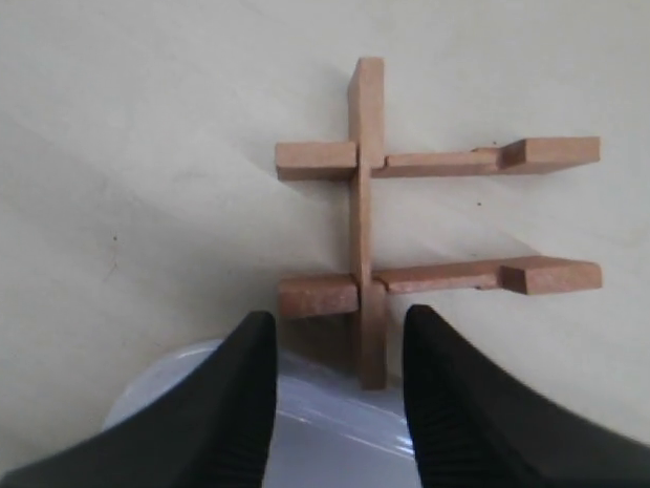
distance to the small reddish-brown wooden lattice puzzle located at <366, 219> minus distance to pixel <497, 369>	32 mm
pixel <59, 343> distance to camera	134 mm
camera range to pixel <69, 89>	134 mm
3D distance between pixel <69, 89> and the small reddish-brown wooden lattice puzzle located at <366, 219>	85 mm
pixel <62, 28> depth (from camera)	134 mm
distance pixel <62, 28> to pixel <358, 127>	82 mm
